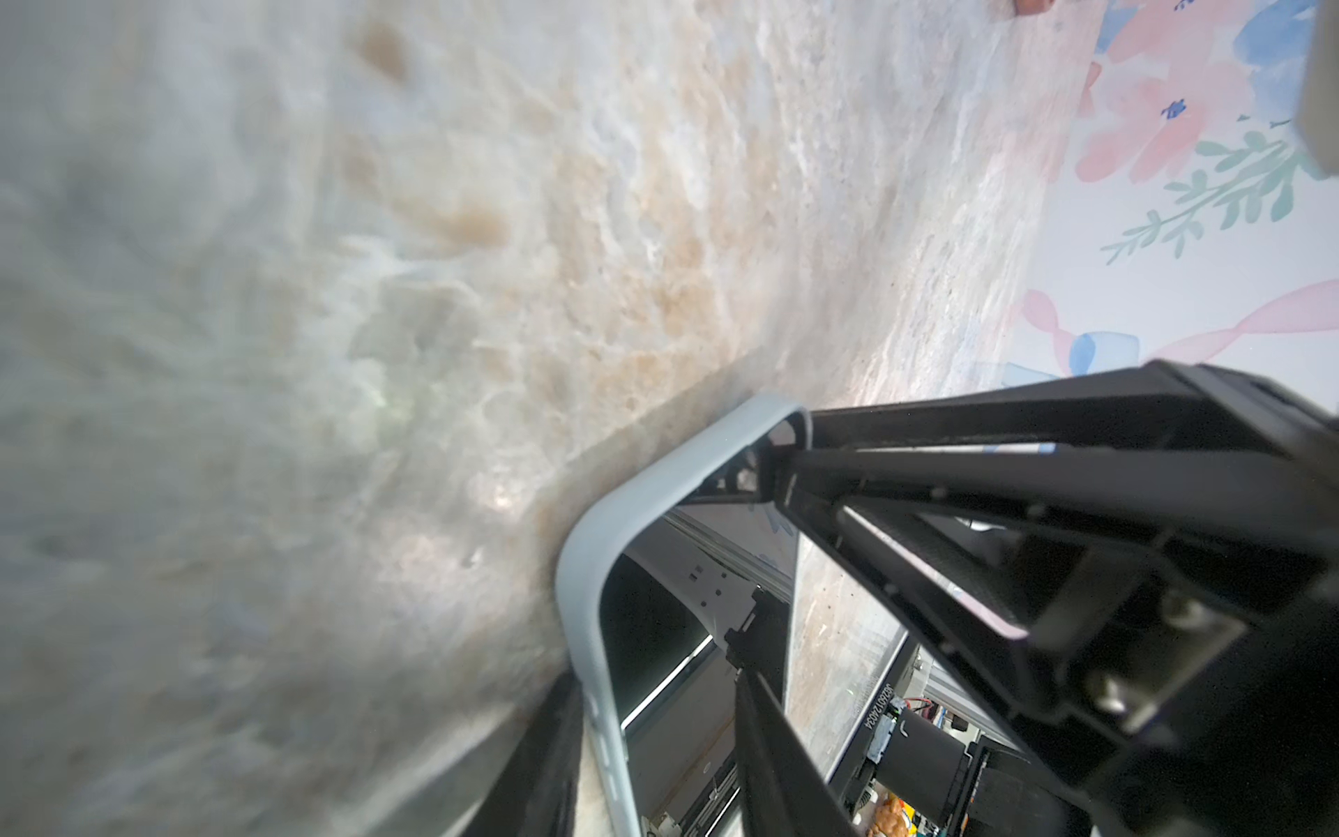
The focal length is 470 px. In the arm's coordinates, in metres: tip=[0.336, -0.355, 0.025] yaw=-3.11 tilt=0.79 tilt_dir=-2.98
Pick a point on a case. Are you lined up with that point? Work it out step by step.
Case: pixel (579, 579)
Spot straight below the gripper: (633, 681)
Gap right in the image ≈ -0.011 m
Gap up in the image ≈ 0.029 m
Image right, in the arm's axes = (cos(yaw), sin(yaw)) = (cos(-3.11), sin(-3.11)) = (-1.000, -0.032)
Image up, in the arm's axes = (-sin(yaw), cos(yaw)) = (0.032, -1.000)
Move = gap right × image right + gap up × image up = -0.011 × (-1.000, -0.032) + 0.029 × (0.032, -1.000) = (0.012, -0.029) m
New position = tip + move = (0.336, -0.355) + (0.012, -0.029) = (0.348, -0.384) m
Length of the move = √(0.012² + (-0.029)²) = 0.031 m
Lined up (within 0.02 m)? 0.031 ≥ 0.02, so no
